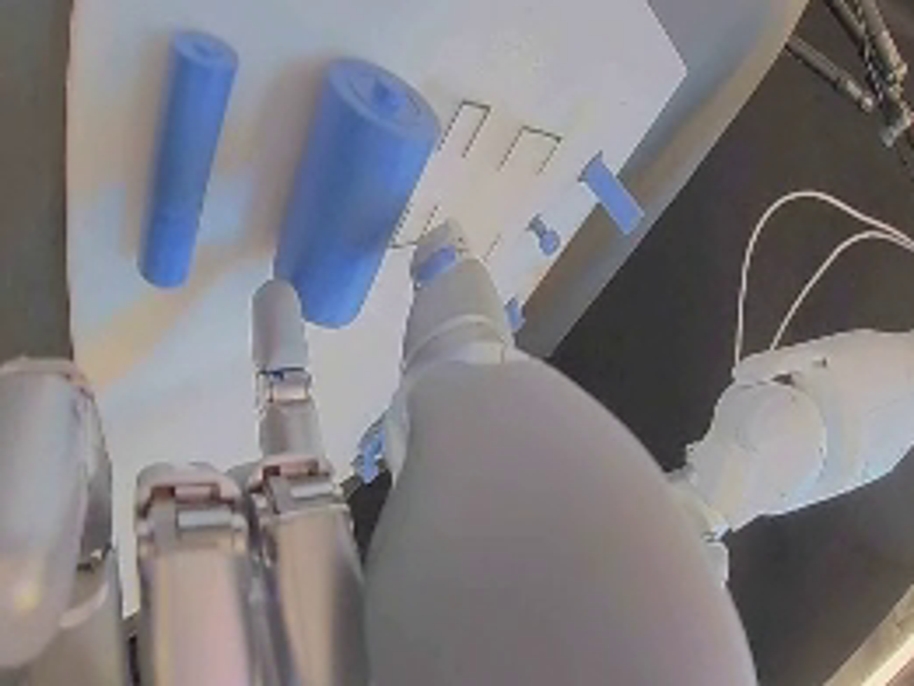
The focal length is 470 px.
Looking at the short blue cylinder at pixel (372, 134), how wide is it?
2.9cm

